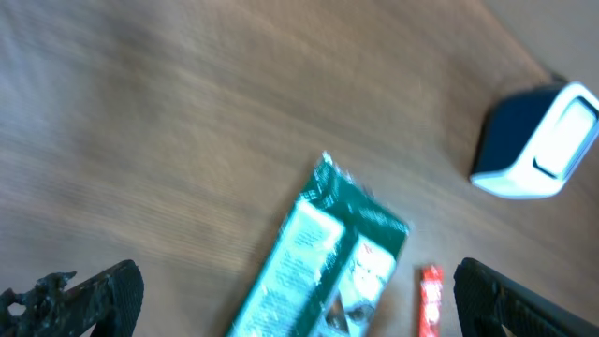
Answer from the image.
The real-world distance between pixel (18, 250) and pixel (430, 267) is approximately 370 millimeters.
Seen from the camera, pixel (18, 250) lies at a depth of 187 millimeters.
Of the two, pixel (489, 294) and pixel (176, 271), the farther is pixel (176, 271).
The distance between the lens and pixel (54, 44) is 192 millimeters.
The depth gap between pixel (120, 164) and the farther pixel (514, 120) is 127 millimeters.
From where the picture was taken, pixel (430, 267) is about 349 millimeters away.
